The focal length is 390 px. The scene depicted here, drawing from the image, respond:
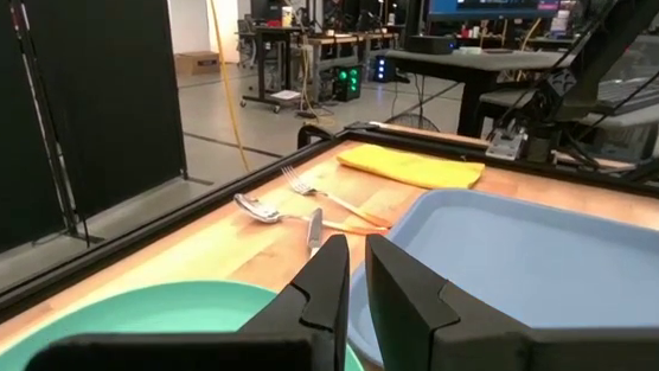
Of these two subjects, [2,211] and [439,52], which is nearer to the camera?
[439,52]

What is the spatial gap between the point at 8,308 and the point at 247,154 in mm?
2973

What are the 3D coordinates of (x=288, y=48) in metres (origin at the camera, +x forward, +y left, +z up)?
(4.646, 0.505, 1.681)

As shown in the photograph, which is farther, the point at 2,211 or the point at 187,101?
the point at 187,101

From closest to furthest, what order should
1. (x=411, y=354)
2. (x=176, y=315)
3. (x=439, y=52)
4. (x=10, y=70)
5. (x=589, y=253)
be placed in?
(x=411, y=354)
(x=176, y=315)
(x=589, y=253)
(x=439, y=52)
(x=10, y=70)

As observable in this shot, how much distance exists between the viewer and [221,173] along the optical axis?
2.866 metres

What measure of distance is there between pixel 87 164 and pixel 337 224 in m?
1.998

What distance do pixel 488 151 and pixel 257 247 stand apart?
0.501 m

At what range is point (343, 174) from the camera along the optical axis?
652mm

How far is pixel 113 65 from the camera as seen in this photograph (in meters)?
2.013

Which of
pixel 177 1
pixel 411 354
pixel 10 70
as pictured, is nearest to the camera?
pixel 411 354

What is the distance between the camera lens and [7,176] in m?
1.670

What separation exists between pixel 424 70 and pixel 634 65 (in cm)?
173.7

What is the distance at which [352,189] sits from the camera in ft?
1.971

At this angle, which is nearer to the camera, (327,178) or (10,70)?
(327,178)

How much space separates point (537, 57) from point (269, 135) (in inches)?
108.86

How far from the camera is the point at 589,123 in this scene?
809mm

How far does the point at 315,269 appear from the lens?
0.082 meters

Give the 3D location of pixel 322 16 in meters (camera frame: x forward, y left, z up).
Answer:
(4.799, 0.087, 2.140)

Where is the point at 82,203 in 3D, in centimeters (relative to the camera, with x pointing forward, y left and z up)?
(201.6, 133.6, -9.6)

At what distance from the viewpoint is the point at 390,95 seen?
5.146 meters

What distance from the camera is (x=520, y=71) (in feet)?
3.611

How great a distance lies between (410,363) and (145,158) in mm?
2549
